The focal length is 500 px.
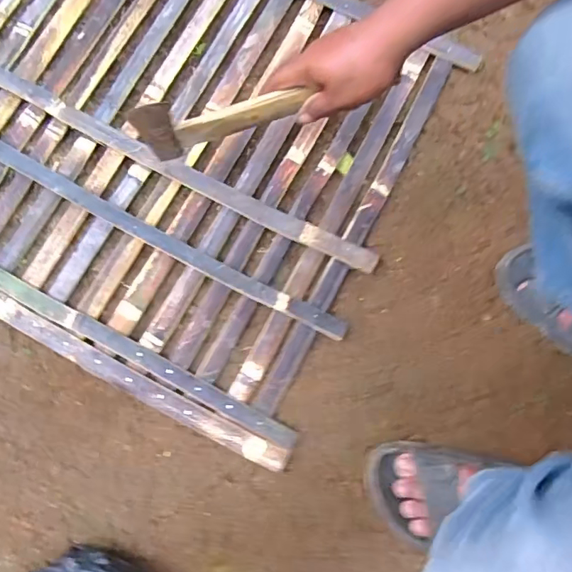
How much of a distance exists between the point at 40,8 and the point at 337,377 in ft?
2.288

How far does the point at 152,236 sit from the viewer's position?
25.04 inches

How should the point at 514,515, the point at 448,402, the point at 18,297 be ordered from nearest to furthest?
1. the point at 514,515
2. the point at 18,297
3. the point at 448,402

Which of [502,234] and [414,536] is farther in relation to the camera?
[502,234]

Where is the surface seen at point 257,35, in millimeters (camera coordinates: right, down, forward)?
(-48, -370, 727)

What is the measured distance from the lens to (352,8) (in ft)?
2.459

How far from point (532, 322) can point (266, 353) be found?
354 mm

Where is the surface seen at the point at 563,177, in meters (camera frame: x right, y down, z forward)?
(0.209, -0.084, 0.419)

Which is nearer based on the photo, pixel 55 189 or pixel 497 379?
pixel 55 189

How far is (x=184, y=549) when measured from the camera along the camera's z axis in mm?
596

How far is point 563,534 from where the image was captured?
0.265m

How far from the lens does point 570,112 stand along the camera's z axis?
0.412 meters

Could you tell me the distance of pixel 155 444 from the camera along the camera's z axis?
61.6 centimetres

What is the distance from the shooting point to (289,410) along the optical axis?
2.091 ft

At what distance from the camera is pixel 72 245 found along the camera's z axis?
25.14 inches

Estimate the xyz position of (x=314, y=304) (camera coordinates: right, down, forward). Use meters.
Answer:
(0.030, 0.024, 0.661)

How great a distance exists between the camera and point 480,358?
70.3cm

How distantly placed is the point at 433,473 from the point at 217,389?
0.270 metres

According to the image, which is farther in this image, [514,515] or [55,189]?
[55,189]

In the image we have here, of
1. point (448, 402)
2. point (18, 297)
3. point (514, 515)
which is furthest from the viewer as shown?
point (448, 402)

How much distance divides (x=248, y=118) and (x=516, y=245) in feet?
1.365

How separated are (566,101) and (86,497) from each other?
637mm

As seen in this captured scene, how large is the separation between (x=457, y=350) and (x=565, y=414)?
14.7 cm
